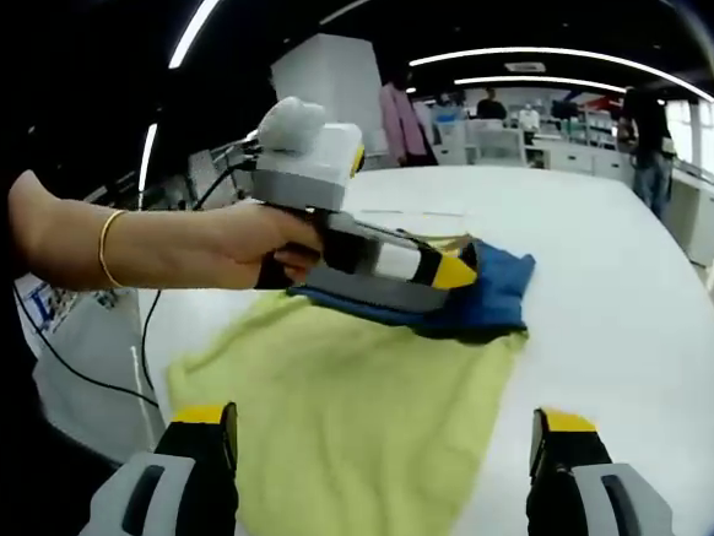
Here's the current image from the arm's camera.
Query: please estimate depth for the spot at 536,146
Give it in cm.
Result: Maybe 163.0 cm.
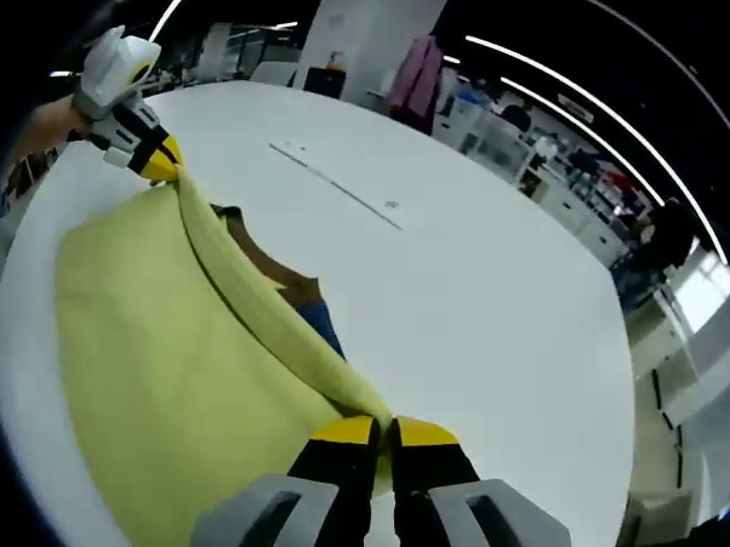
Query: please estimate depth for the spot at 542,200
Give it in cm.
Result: Maybe 160.1 cm.
